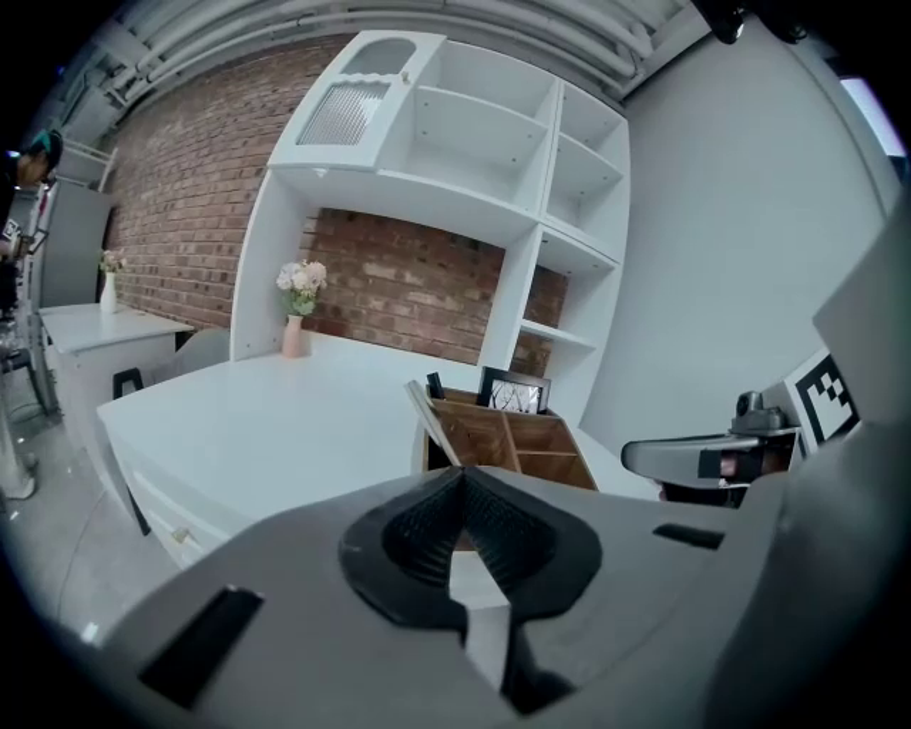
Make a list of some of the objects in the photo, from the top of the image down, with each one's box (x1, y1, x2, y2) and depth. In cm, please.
1. flower bouquet: [276, 261, 327, 359]; 47.1 cm
2. pink flower vase: [282, 315, 310, 359]; 57.3 cm
3. black picture frame: [475, 367, 551, 414]; 29.9 cm
4. wooden desk organizer: [426, 389, 596, 490]; 28.5 cm

